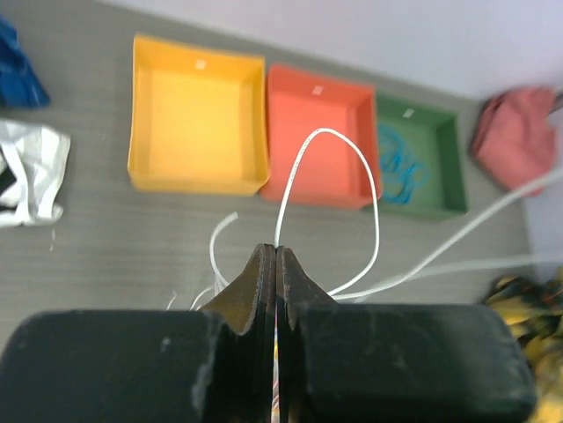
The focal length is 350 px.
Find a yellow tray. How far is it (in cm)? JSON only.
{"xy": [198, 127], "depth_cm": 52.2}
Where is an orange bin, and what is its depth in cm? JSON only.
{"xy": [305, 101], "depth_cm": 60.1}
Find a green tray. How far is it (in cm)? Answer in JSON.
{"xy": [427, 129], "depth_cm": 68.1}
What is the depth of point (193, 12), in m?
0.548
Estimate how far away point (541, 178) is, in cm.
70.4
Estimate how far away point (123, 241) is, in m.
0.450
